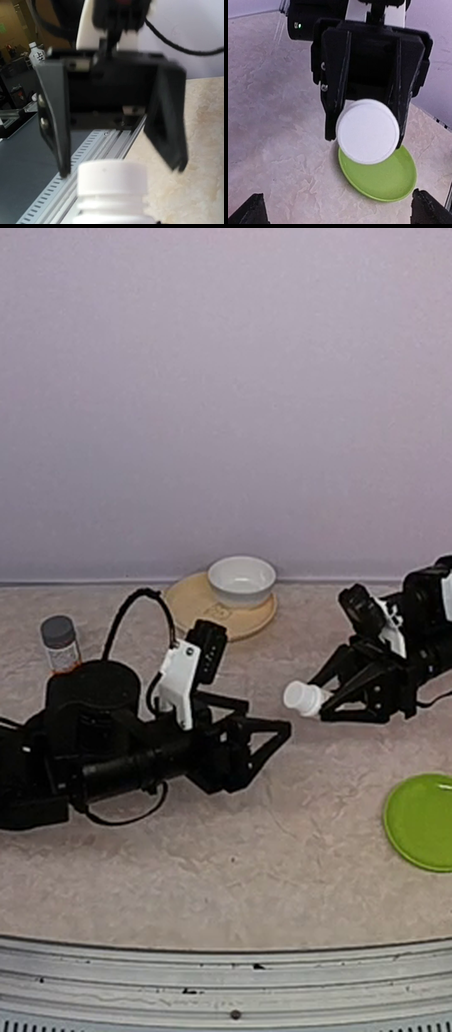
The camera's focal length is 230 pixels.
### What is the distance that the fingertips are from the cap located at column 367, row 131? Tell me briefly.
Approximately 3.5 cm.

